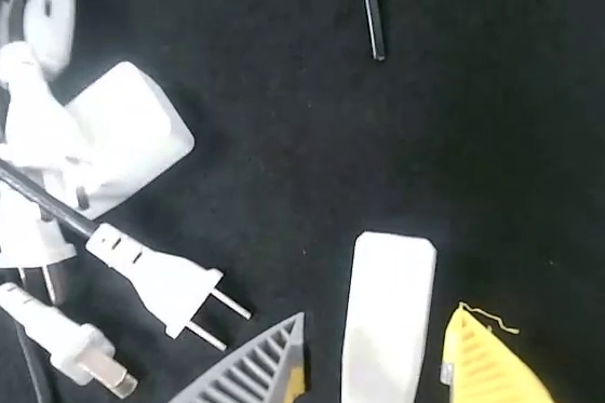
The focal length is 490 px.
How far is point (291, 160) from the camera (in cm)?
16.8
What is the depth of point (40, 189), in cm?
13.9
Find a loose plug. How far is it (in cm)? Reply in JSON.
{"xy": [162, 284], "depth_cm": 14.8}
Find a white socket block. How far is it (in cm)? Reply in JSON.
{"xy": [389, 293], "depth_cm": 13.4}
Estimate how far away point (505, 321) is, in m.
0.155
